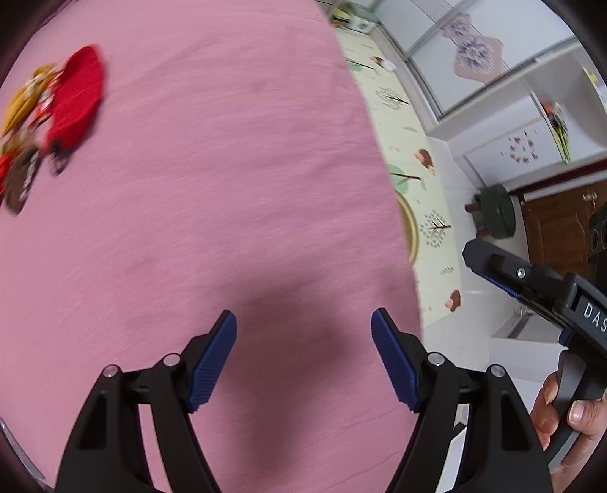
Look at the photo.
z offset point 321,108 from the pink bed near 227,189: 4.9 cm
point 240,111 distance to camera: 22.1 cm
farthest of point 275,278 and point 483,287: point 483,287
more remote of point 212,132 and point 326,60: point 326,60
